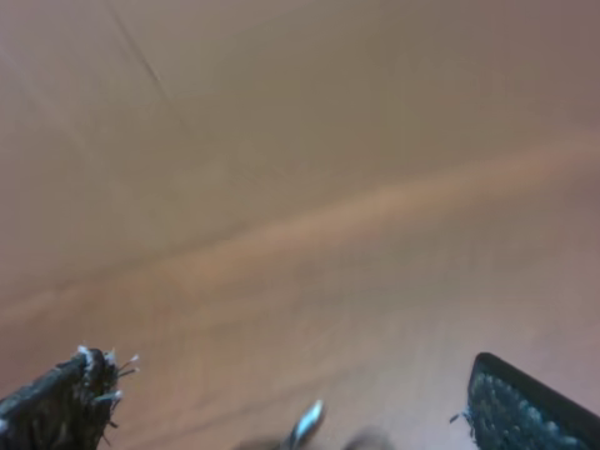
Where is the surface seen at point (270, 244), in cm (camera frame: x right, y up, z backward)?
(-4.2, -2.7, -57.5)

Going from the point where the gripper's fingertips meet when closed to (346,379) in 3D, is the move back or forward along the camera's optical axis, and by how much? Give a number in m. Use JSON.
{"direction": "forward", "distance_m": 0.313}

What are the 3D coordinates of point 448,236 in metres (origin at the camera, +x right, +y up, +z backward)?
(0.172, -0.014, -0.472)

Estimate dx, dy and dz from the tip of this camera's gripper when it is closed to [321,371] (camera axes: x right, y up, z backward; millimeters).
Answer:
(24, -119, -328)

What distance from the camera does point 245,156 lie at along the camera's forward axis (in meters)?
0.550

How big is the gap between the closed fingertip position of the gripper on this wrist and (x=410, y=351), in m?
0.339

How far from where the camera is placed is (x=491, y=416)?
0.085 meters

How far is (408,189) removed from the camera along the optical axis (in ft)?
1.787

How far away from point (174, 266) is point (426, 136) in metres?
0.414

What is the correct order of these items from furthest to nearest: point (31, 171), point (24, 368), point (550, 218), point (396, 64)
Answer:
point (24, 368) → point (31, 171) → point (396, 64) → point (550, 218)

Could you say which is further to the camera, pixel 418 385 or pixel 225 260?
pixel 225 260

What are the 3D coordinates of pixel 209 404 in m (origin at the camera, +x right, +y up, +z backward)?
(-0.100, -0.199, -0.447)

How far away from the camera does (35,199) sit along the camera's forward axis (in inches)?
22.74

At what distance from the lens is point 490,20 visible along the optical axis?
0.444 meters

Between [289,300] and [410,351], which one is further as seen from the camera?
[289,300]

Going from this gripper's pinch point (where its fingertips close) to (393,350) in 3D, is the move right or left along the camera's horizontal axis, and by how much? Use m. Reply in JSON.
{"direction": "right", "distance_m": 0.095}

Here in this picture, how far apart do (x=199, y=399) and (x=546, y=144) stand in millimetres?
518

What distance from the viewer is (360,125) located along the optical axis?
52.6cm

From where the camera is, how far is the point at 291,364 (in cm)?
44.2

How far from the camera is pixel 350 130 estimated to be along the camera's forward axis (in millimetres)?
532

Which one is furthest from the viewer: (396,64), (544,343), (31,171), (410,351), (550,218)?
(31,171)

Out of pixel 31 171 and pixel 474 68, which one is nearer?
pixel 474 68

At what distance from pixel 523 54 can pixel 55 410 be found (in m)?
0.555

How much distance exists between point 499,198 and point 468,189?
0.039 meters

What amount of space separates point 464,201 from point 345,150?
16.7 cm

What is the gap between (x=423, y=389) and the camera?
374 millimetres

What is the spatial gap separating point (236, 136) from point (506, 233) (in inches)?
13.51
